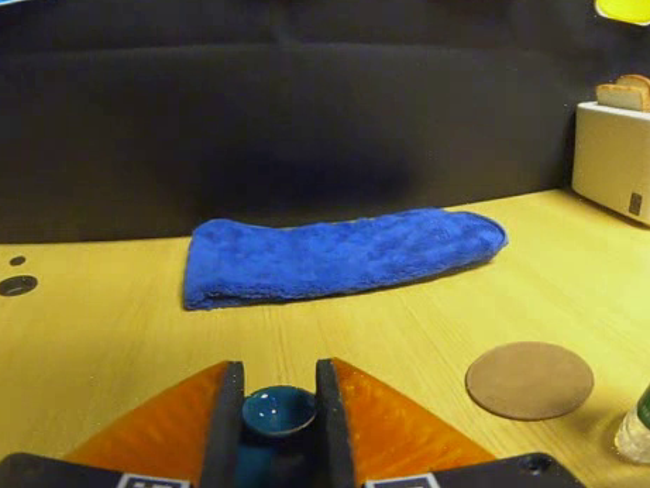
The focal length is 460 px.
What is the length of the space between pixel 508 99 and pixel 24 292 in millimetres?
667

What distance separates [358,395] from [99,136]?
1.520ft

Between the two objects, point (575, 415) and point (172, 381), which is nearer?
point (575, 415)

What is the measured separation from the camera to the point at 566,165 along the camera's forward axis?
0.670 m

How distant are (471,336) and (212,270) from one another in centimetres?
26.5

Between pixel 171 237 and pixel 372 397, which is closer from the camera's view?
pixel 372 397

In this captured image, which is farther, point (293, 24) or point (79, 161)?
point (79, 161)

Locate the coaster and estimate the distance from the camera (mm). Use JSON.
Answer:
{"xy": [529, 380], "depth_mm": 299}

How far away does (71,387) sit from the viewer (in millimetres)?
299

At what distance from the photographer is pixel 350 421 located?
0.376 ft

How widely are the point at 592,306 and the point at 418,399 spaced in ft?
0.695

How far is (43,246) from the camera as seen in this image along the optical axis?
551 millimetres

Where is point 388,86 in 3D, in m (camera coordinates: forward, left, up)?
(0.507, -0.078, 0.207)

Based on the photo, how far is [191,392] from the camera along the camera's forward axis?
12.9cm

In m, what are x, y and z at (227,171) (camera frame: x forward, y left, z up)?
(0.529, 0.116, 0.097)

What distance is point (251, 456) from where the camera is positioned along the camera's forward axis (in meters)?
0.117

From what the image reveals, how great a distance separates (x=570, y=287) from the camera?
422 millimetres

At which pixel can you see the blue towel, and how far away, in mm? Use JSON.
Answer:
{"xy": [340, 257], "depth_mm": 507}

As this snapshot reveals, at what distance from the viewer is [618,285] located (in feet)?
1.334
